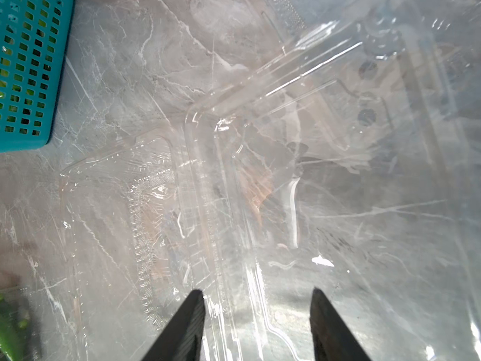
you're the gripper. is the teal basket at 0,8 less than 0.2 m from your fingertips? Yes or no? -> No
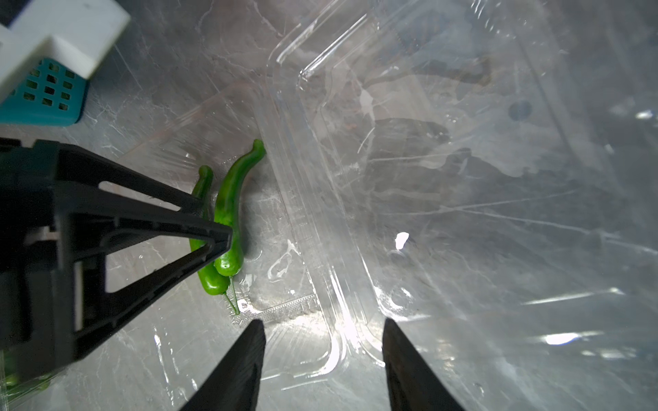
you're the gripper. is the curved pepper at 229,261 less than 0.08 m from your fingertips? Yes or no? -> No
